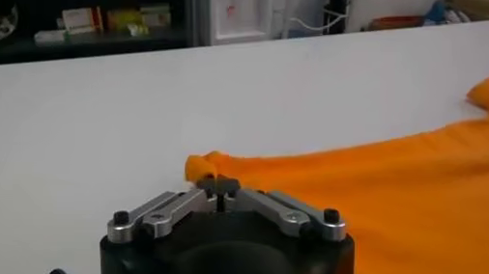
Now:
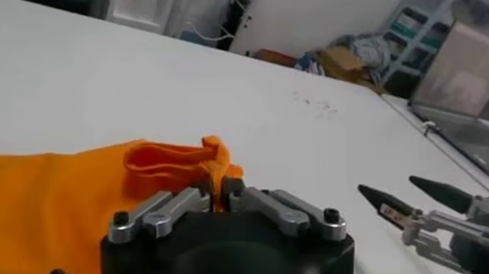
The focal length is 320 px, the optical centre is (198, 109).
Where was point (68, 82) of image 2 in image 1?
[314, 130]
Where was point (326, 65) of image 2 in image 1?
[467, 9]
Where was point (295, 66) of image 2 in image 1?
[424, 23]
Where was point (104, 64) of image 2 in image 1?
[326, 90]
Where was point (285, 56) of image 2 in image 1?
[407, 17]
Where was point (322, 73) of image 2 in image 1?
[466, 20]
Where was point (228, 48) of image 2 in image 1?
[342, 31]
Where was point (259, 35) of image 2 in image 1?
[368, 5]
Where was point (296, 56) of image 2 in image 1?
[421, 13]
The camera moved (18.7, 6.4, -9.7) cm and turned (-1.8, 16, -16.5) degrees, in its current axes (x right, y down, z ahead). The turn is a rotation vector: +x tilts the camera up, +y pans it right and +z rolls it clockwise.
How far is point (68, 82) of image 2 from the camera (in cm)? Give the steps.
Same point in image 1: (314, 130)
Lens distortion: small
Without the rotation = (314, 130) rotated by (1.8, -16, 16.5) degrees = (212, 137)
Shift in x = 212 − 68 = 144 px
Pixels from centre = 212 − 198 = 14 px
Depth = (focal length × move right − pixels from centre × move ahead) ÷ shift = (320 × 18.7 − 14 × (-9.7)) ÷ 144 = (5984 − (-135.8)) ÷ 144 = 6119.8 ÷ 144 = 42.5 cm
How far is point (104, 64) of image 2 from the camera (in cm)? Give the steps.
Same point in image 1: (326, 90)
Lens distortion: small
Without the rotation = (326, 90) rotated by (1.8, -16, 16.5) degrees = (233, 104)
Shift in x = 233 − 104 = 129 px
Pixels from centre = 233 − 198 = 35 px
Depth = (focal length × move right − pixels from centre × move ahead) ÷ shift = (320 × 18.7 − 35 × (-9.7)) ÷ 129 = (5984 − (-339.5)) ÷ 129 = 6323.5 ÷ 129 = 49.0 cm
